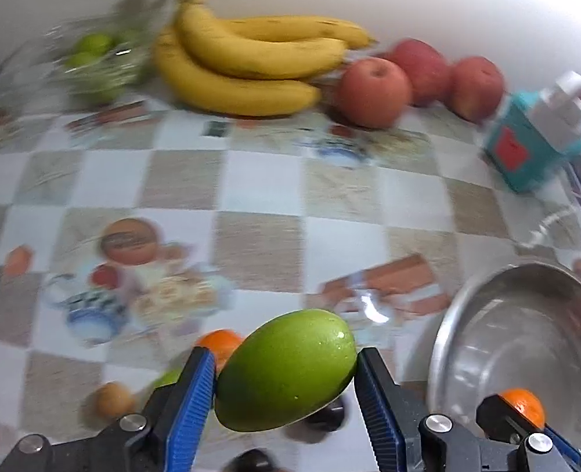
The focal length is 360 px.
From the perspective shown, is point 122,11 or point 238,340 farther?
point 122,11

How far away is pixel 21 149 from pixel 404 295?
391 mm

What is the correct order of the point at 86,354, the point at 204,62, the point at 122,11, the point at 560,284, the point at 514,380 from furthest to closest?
1. the point at 122,11
2. the point at 204,62
3. the point at 560,284
4. the point at 514,380
5. the point at 86,354

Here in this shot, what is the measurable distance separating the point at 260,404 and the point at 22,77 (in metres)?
0.445

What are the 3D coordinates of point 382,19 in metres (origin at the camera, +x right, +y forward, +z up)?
(0.112, 0.363, 0.262)

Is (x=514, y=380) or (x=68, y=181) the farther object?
(x=68, y=181)

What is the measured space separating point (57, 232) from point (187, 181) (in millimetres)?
119

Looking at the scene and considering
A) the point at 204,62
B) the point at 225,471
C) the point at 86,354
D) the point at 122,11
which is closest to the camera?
the point at 225,471

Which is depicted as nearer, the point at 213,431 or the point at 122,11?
the point at 213,431

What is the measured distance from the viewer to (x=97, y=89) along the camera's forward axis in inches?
11.93

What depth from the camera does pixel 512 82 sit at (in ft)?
1.347

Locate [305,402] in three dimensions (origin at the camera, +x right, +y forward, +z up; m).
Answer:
(0.005, 0.107, -0.054)

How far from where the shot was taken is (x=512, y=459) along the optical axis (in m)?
0.060

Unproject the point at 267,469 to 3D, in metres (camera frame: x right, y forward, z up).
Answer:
(-0.012, 0.170, -0.131)

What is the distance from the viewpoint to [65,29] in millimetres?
340

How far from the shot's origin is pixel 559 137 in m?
0.241

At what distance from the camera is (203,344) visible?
196mm

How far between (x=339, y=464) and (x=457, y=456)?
0.542 ft

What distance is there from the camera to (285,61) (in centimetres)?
29.7

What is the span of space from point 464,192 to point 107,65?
1.223ft

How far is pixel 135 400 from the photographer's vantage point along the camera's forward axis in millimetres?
198

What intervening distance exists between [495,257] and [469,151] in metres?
0.131

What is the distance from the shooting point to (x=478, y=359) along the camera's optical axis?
235mm
